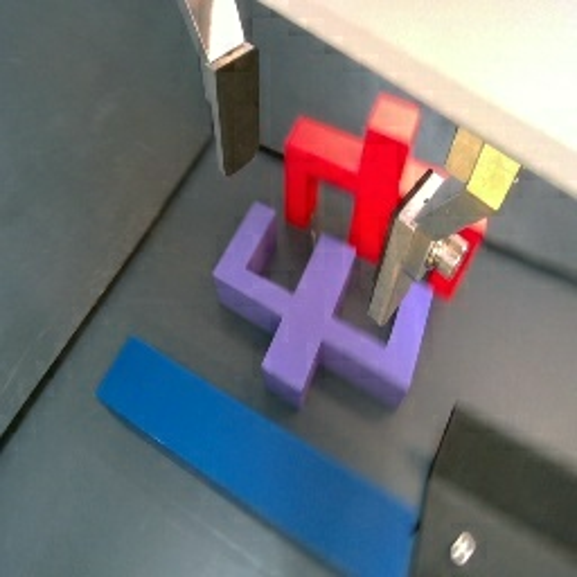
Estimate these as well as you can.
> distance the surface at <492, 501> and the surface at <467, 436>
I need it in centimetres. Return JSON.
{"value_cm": 3.5}
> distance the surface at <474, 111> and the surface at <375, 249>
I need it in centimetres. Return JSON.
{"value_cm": 24.7}
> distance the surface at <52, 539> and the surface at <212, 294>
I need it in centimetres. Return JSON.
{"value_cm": 16.6}
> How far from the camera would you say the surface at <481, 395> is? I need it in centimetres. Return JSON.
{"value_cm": 26.0}
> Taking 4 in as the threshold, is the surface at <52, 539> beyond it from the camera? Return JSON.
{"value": true}
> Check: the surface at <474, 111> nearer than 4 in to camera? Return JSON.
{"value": true}
